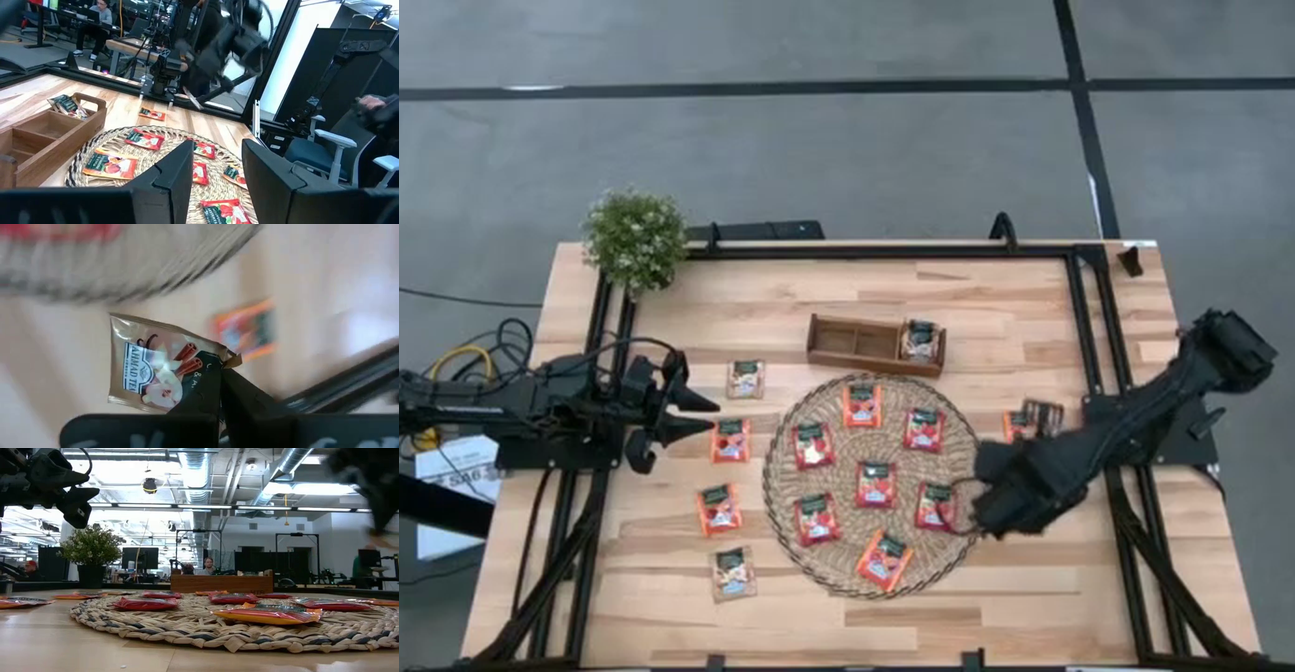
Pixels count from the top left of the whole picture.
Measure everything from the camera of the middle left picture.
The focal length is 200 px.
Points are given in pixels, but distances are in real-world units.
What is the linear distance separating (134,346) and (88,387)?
11.4 cm

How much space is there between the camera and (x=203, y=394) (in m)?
0.071

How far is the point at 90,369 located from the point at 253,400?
6.64 inches

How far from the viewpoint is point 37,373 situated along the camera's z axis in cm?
17.2

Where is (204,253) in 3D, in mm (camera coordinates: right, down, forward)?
(4, -75, 182)

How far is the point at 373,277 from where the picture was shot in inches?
11.15

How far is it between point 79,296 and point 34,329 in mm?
46

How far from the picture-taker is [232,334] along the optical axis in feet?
0.741

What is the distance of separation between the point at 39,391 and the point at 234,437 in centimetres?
18.4

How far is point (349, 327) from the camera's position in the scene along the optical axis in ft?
0.977

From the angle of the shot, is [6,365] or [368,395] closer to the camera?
[6,365]

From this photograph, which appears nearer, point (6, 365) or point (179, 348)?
point (179, 348)

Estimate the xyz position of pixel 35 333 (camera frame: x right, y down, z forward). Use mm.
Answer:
(-134, -3, 162)

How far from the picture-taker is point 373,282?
0.938ft

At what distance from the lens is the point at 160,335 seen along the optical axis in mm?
105

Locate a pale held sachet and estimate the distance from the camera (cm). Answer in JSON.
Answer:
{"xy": [153, 370], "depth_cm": 11.2}

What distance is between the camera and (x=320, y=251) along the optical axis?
0.773ft

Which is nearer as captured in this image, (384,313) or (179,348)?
(179,348)
